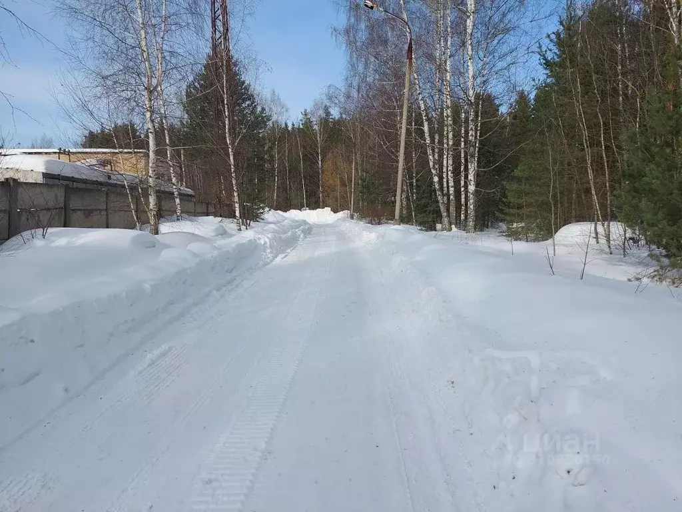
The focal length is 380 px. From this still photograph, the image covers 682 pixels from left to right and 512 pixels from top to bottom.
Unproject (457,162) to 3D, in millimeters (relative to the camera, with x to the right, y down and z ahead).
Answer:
(6744, -5430, 22000)

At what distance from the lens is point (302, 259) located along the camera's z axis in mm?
11977

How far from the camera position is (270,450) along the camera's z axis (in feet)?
9.17

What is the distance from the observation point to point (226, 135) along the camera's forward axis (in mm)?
16297

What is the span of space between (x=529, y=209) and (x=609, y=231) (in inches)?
107

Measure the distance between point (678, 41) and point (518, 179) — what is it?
11.7m

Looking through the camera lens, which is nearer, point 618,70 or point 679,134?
point 679,134

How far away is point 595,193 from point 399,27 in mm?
10116

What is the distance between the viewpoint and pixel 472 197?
1373 centimetres

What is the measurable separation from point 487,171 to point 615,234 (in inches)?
369

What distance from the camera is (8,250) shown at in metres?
9.39

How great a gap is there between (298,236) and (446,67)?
33.8 feet

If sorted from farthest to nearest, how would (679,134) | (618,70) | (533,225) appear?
1. (533,225)
2. (618,70)
3. (679,134)

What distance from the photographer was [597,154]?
46.2ft

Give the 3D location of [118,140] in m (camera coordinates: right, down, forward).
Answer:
(-6.55, -3.41, 11.17)

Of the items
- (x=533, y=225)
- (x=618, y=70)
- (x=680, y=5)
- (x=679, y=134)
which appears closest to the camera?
(x=679, y=134)

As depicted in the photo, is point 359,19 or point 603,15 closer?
point 603,15

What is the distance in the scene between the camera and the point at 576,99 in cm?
1277

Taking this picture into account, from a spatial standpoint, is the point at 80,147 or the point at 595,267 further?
the point at 80,147

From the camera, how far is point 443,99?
1550 cm

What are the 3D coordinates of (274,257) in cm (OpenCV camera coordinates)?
(-219, 3, 1241)

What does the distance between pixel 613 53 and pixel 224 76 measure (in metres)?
14.1

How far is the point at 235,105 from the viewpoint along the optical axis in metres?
17.5
